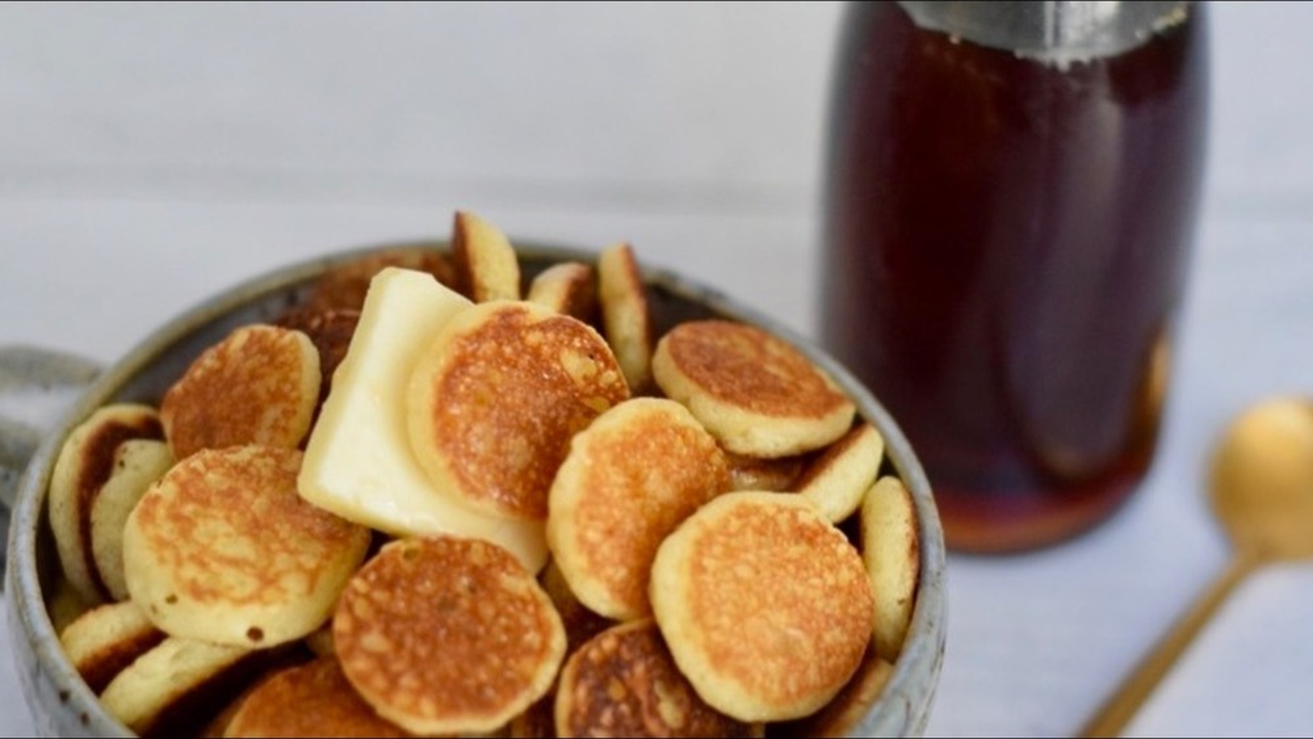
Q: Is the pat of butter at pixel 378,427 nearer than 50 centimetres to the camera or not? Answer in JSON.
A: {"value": true}
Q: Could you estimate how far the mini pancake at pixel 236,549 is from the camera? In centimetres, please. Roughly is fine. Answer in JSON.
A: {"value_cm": 32}
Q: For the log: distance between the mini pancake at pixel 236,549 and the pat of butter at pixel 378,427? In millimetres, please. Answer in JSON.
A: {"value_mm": 24}
